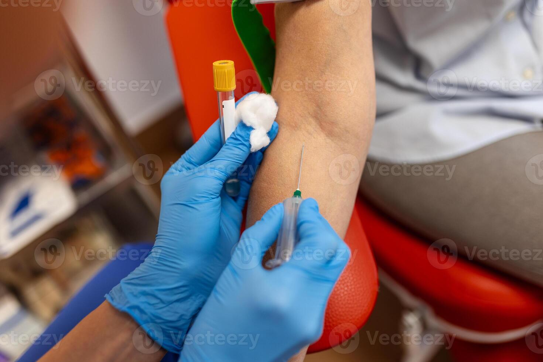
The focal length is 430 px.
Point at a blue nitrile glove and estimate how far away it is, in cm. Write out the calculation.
Location: (190, 236)
Opposite edges: (150, 336), (241, 122)
Apparent size = √((241 − 150)² + (336 − 122)²) = 233 px
Actual size ≈ 18.4 cm
Distance from the camera = focal length × actual size ÷ apparent size = 430 × 18.4 ÷ 233 = 34.0 cm
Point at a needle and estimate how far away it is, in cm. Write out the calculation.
Location: (301, 166)
Opposite edges: (298, 190), (303, 143)
Apparent size = √((303 − 298)² + (190 − 143)²) = 47 px
Actual size ≈ 3.6 cm
Distance from the camera = focal length × actual size ÷ apparent size = 430 × 3.6 ÷ 47 = 32.9 cm
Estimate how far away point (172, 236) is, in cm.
33.9
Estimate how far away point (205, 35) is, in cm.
35.2
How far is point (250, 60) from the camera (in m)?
0.354
